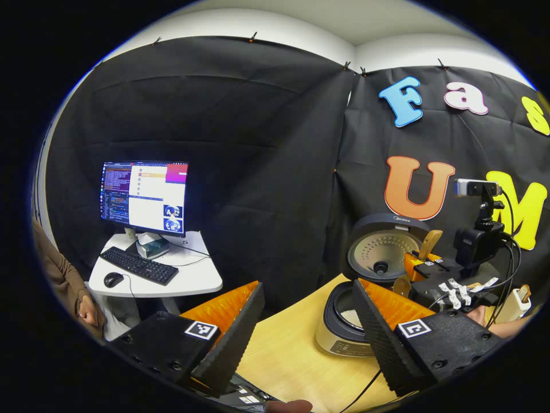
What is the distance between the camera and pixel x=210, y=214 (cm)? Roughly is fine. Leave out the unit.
82
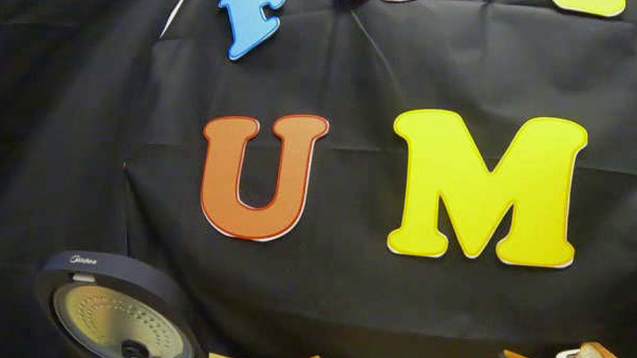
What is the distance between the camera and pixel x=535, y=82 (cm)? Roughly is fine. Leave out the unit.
46
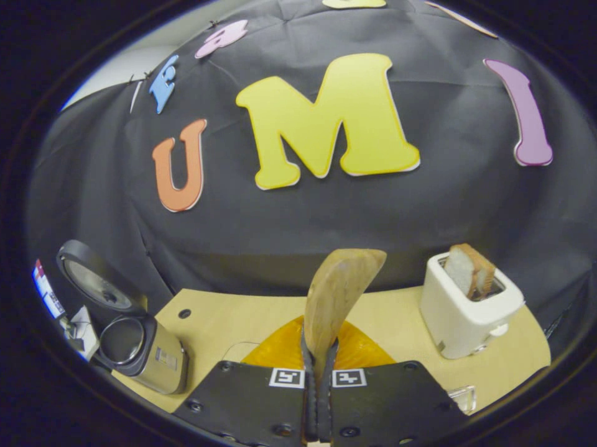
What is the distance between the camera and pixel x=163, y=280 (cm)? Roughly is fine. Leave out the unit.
87
